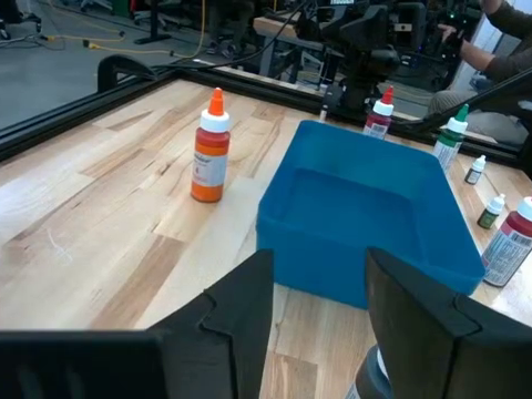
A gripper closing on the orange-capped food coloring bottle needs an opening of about 0.03 m.
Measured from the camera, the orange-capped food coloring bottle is 0.35 m away.
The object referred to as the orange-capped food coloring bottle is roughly 0.12 m long.
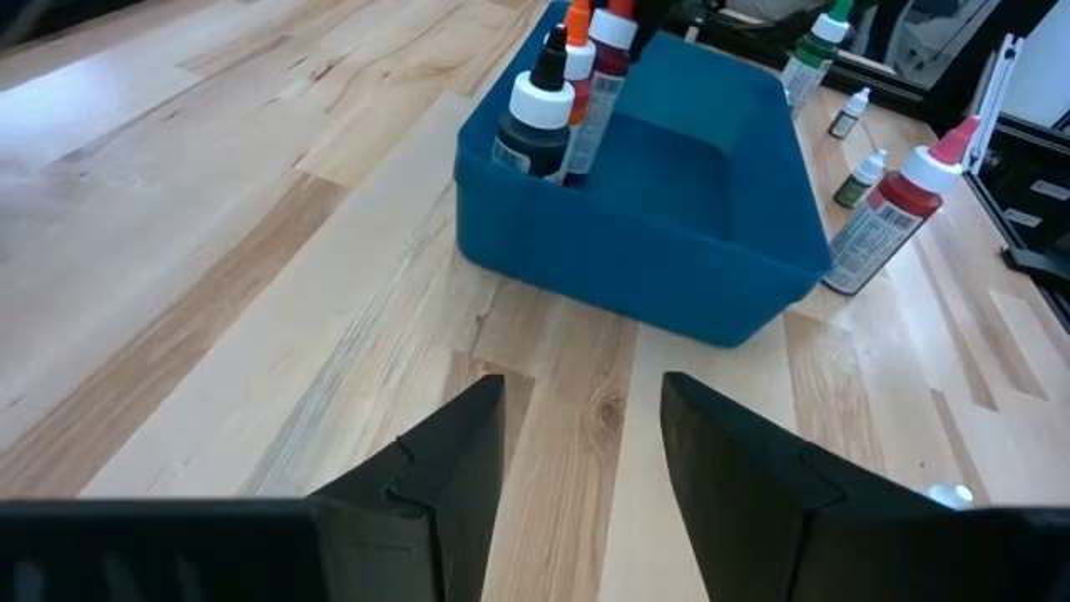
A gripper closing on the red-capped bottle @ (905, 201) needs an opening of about 0.03 m.
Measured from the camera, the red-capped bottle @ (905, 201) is 0.31 m away.
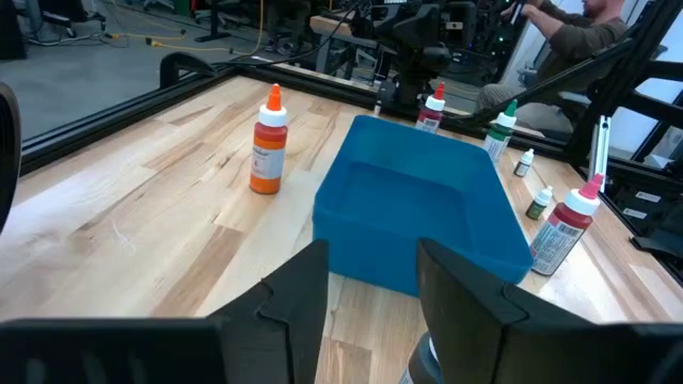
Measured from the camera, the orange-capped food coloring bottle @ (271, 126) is 0.35 m away.
